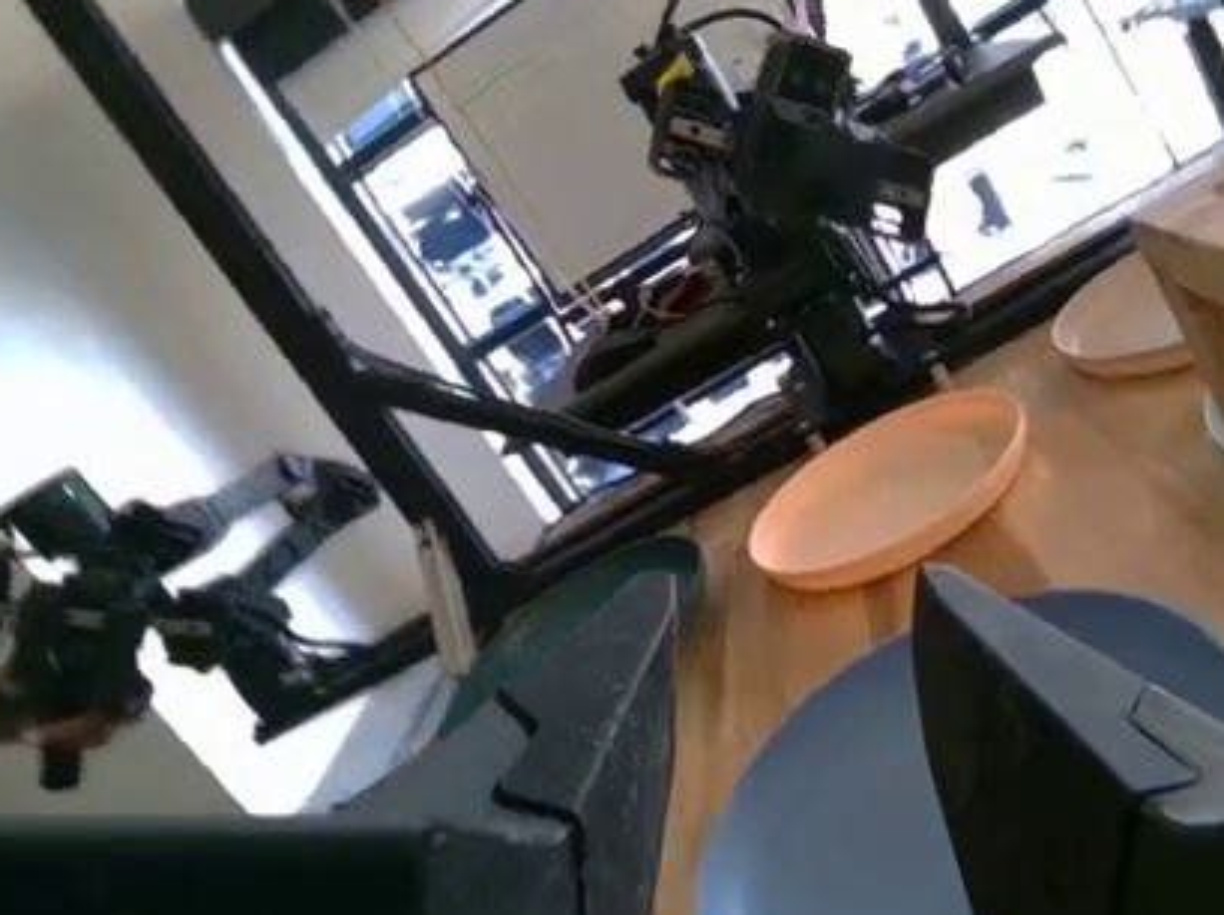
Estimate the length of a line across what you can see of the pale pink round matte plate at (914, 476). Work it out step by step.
Physical span ≈ 18.0 cm
Opposite edges: (768, 572), (1021, 413)
Apparent span = √((1021 - 768)² + (572 - 413)²) = 299 px
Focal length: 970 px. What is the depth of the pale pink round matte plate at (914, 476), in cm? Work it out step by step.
Depth = focal length · physical span / apparent span = 970 · 18.0 / 299 = 58.4 cm
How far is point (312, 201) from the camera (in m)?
3.596
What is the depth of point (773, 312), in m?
0.739
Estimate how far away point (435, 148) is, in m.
3.494
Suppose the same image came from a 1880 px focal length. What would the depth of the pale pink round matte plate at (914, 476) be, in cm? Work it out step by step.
Depth = focal length · physical span / apparent span = 1880 · 18.0 / 299 = 113.2 cm
